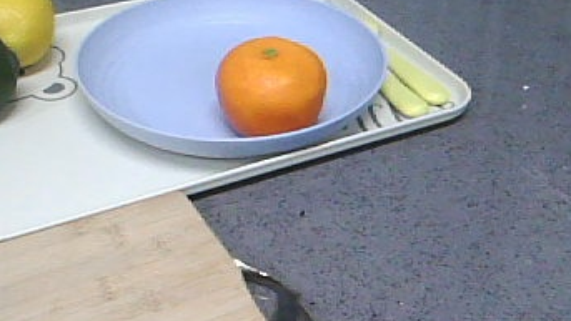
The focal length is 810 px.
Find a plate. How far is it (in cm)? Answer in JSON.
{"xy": [152, 60], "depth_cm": 65.0}
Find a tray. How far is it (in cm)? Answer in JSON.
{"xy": [44, 165], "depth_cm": 54.0}
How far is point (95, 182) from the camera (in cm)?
52.7
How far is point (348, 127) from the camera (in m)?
0.569
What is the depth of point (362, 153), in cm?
55.6
